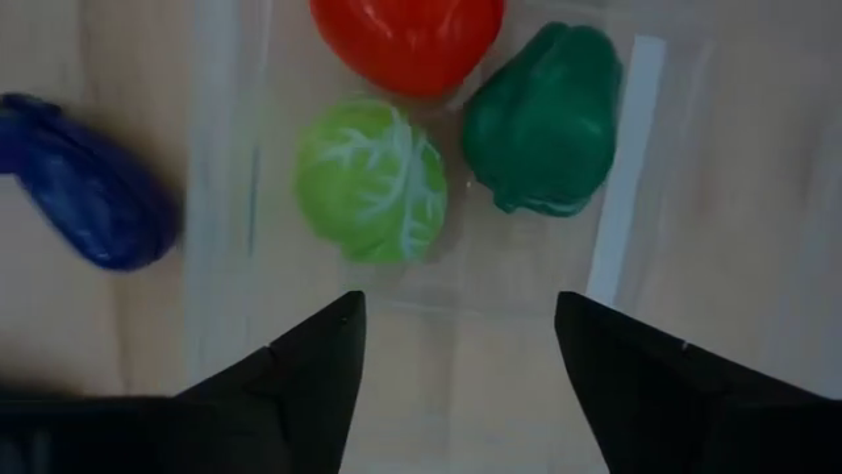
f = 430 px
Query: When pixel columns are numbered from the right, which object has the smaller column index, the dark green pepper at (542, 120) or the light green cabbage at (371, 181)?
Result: the dark green pepper
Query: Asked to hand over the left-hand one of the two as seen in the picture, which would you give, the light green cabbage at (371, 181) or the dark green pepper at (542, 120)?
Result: the light green cabbage
